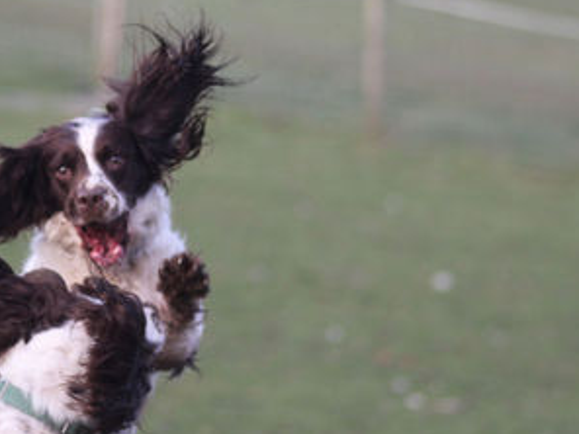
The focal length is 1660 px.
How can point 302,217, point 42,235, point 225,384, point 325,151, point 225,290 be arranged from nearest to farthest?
point 42,235, point 225,384, point 225,290, point 302,217, point 325,151

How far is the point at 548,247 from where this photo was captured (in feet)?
50.7

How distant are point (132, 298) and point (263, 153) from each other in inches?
524

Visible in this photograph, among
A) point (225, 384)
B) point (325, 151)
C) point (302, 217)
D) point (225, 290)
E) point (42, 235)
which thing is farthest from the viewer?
point (325, 151)

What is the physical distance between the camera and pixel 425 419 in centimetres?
1037

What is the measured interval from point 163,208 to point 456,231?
10.1 metres

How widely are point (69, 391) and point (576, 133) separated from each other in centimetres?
1801

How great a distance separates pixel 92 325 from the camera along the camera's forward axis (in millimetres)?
4016

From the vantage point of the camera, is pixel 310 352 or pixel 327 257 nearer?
pixel 310 352

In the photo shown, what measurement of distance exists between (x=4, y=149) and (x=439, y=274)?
8.72m

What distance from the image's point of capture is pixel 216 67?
6064 millimetres

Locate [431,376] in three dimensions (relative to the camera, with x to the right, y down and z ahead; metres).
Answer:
(0.96, 1.08, 11.34)

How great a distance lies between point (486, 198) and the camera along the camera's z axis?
17.1 metres

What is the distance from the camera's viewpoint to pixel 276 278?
13.3 meters

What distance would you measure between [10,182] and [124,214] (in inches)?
17.0

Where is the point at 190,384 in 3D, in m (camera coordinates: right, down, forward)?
(-0.64, 1.09, 10.77)

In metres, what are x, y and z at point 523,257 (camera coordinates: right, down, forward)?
(2.09, 0.36, 14.95)

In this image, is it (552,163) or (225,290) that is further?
(552,163)

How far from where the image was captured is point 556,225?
53.6ft

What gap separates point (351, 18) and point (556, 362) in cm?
1834

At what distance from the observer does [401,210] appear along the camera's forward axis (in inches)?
635

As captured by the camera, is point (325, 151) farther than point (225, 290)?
Yes

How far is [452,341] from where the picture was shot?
12230 millimetres
